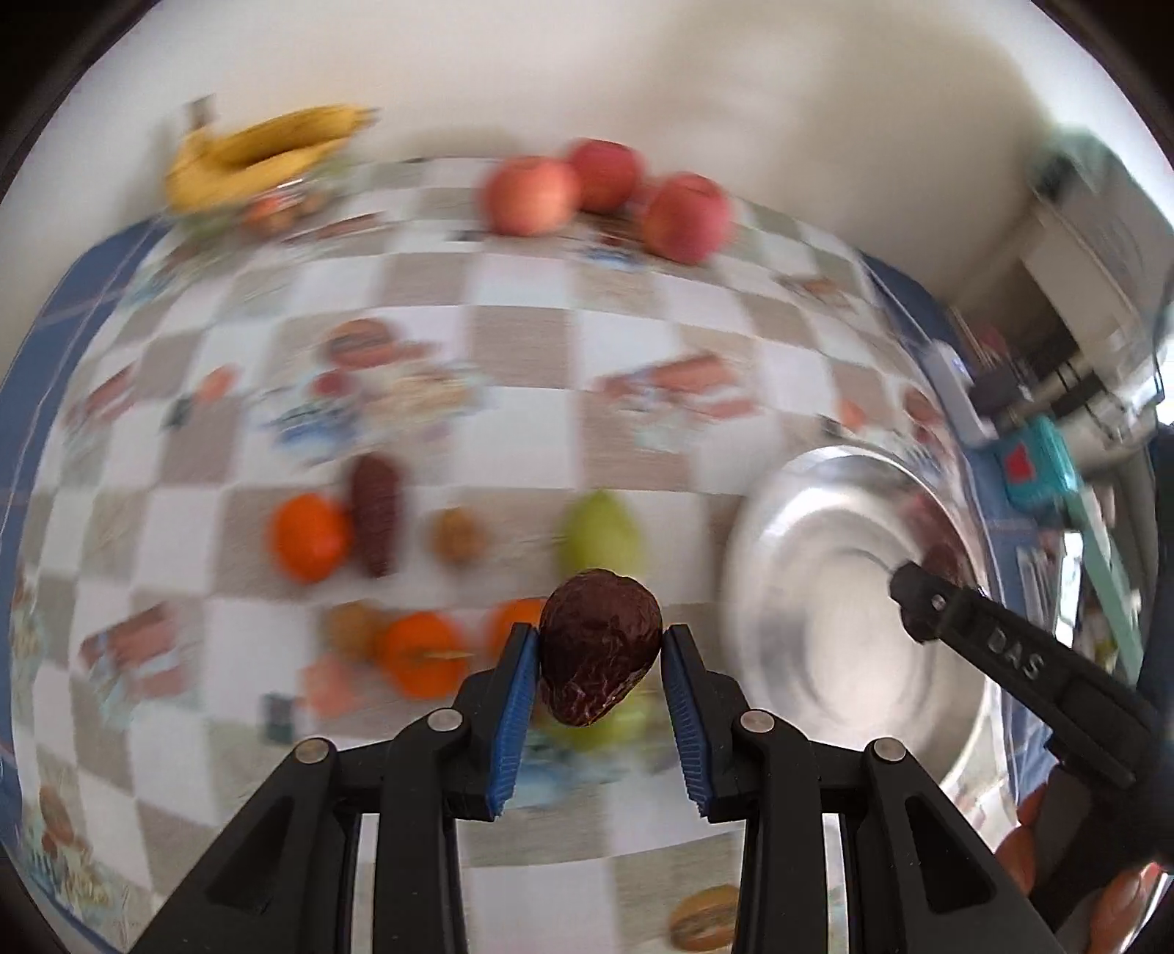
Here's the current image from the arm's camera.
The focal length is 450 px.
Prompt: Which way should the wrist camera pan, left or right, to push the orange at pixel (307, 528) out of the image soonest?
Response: right

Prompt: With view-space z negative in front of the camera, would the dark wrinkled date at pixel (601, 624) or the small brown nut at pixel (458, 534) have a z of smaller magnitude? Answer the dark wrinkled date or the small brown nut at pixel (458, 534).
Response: the dark wrinkled date

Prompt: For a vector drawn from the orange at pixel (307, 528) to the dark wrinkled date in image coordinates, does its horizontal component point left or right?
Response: right

